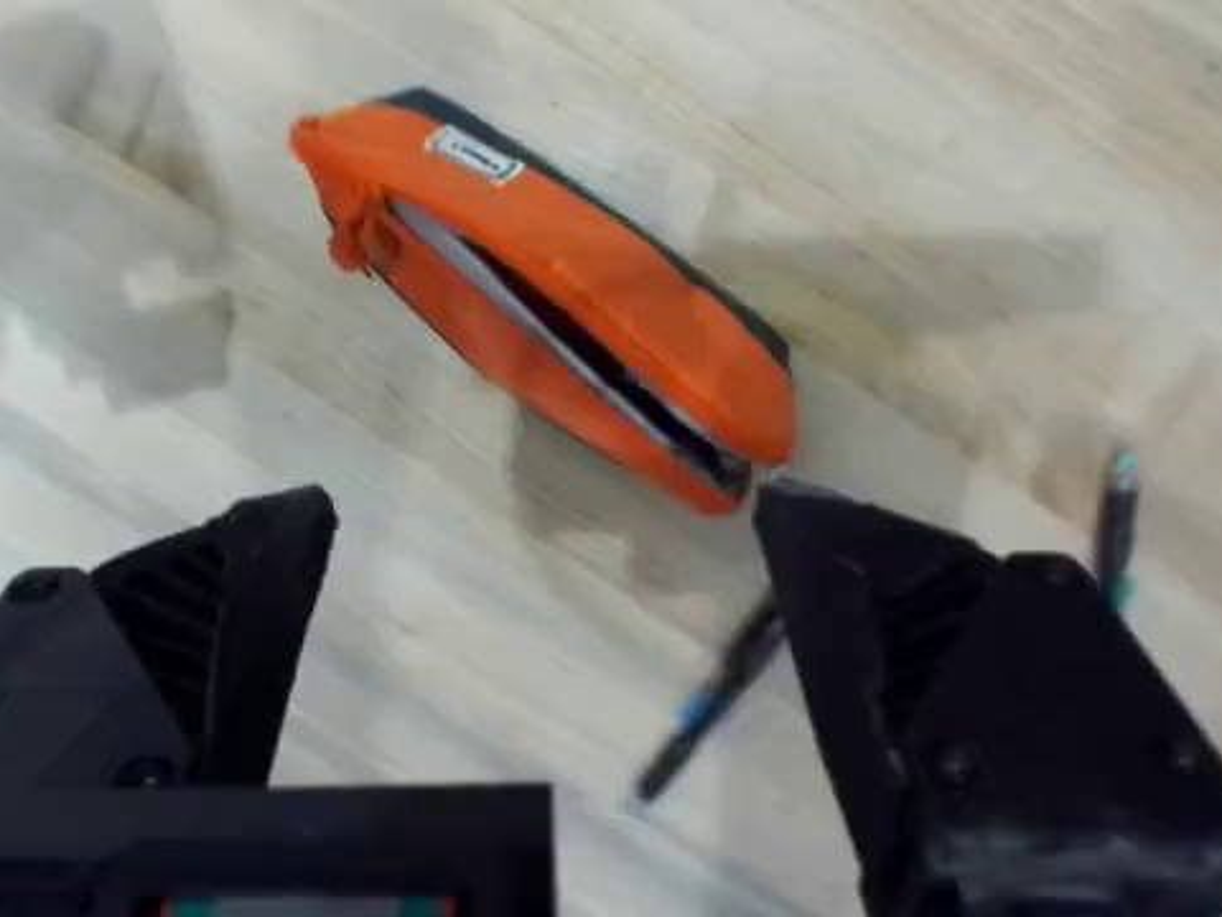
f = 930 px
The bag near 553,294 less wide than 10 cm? yes
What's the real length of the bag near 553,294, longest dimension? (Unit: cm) 22.6 cm
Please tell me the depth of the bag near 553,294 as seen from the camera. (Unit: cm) 32.1 cm
